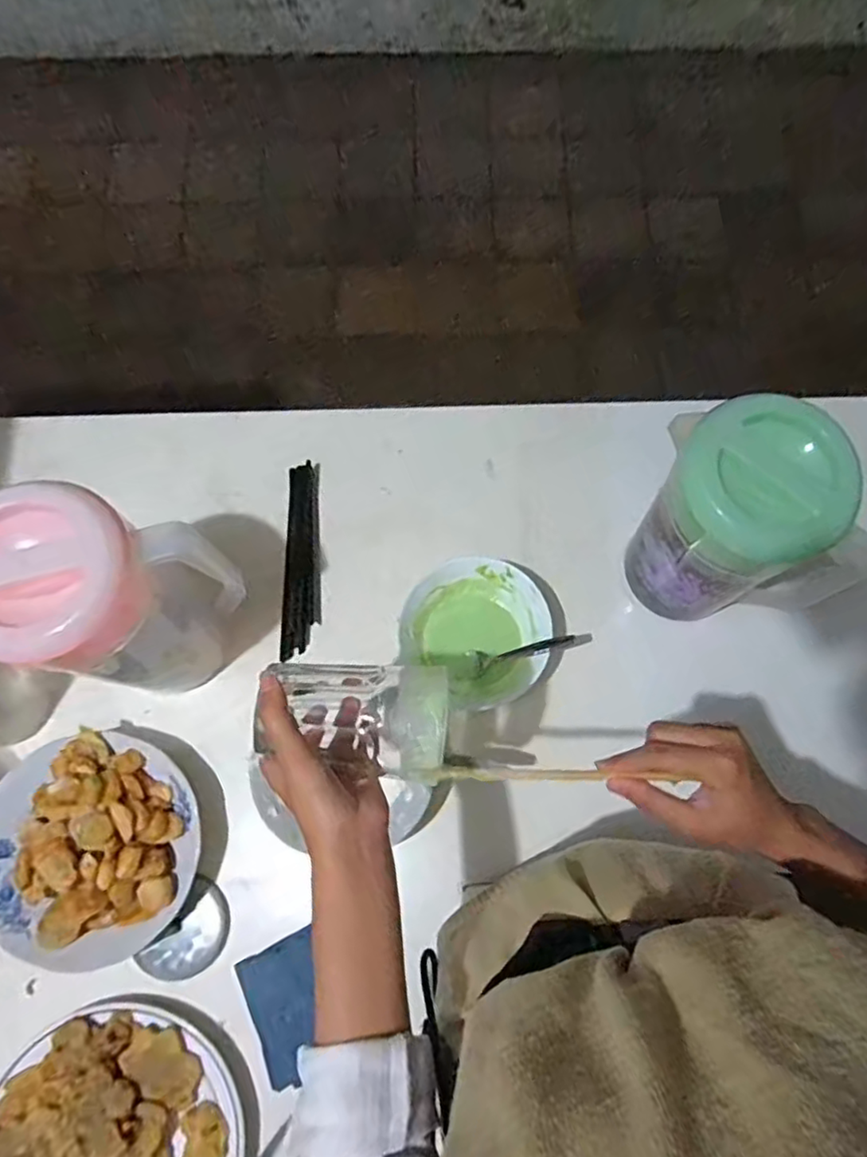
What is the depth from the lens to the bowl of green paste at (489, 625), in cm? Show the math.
Edges: (398, 634), (560, 634)
True span across the view ≈ 16.2 cm
Apparent span = 560 - 398 = 162 px
Focal length ≈ 630 px
Depth = focal length · true span / apparent span = 630 · 16.2 / 162 = 63.0 cm
